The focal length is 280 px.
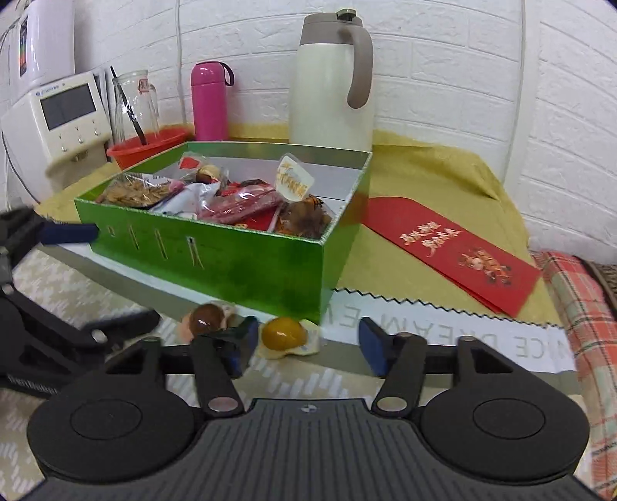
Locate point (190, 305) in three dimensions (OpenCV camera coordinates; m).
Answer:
(-0.094, 0.043, 0.210)

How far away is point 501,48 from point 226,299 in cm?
54.5

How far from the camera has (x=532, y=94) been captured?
12.73 inches

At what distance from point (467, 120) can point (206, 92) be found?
45.9 cm

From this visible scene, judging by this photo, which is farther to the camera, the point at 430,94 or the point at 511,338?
the point at 430,94

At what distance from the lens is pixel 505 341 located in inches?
6.86

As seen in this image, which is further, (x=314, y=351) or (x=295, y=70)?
(x=295, y=70)

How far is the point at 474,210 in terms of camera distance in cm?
35.7

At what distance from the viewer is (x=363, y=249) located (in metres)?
0.276

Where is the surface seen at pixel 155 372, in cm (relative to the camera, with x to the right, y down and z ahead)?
(-4.2, 3.3, 6.5)

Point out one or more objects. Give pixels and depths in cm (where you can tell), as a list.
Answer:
- brown jelly cup (207,318): 18.4 cm
- red bowl (150,148): 43.7 cm
- glass jar (135,104)
- cream thermos jug (334,85): 34.0 cm
- pink bottle (210,102): 44.2 cm
- white appliance (58,120)

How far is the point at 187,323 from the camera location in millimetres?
189

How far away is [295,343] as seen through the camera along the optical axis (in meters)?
0.174

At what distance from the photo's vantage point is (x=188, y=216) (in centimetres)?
26.0

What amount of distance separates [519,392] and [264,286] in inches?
6.39

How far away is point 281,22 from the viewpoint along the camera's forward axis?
0.398m

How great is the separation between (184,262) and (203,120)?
1.194 ft

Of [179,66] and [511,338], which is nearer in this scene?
[511,338]
